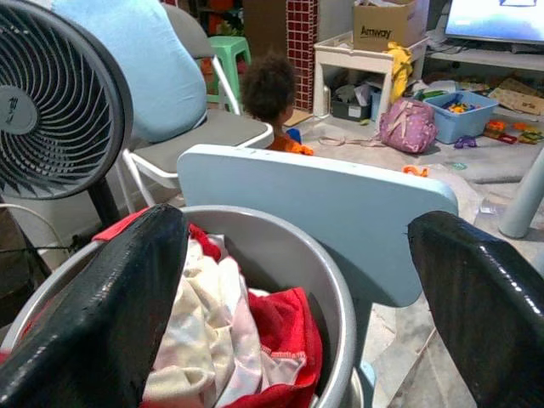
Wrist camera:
Input: Is point (304,178) nearer to the camera than point (380,113), or the other way round?
Output: point (304,178)
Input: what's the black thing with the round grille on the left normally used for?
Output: it's a fan, normally used to blow air and keep people cool.
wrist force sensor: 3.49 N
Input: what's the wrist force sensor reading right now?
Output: the wrist force sensor reads 3.49 N.
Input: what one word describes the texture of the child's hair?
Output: curly
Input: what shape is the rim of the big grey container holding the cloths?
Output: the rim is round.
Input: Okay, the spot at (280,247) versus point (512,229): which one's closer to the camera?
Output: spot at (280,247)
Input: How far from point (450,274) is the spot at (280,247), in centimeters? Digits only.
Output: 36.6
